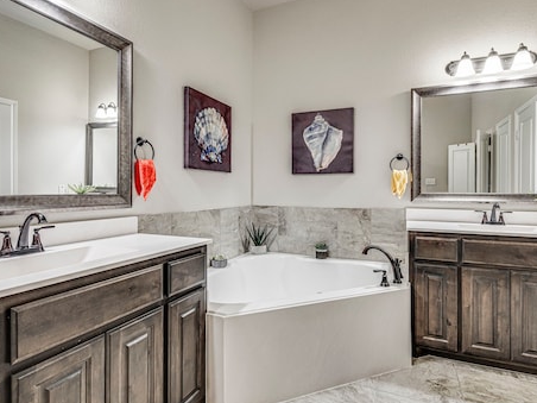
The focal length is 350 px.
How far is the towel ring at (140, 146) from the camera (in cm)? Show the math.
Edges: (141, 136), (141, 159)
Actual size ≈ 13.8 cm
Apparent size = 159 - 136 = 23 px
Distance from the camera = focal length · actual size / apparent size = 350 · 13.8 / 23 = 210.0 cm
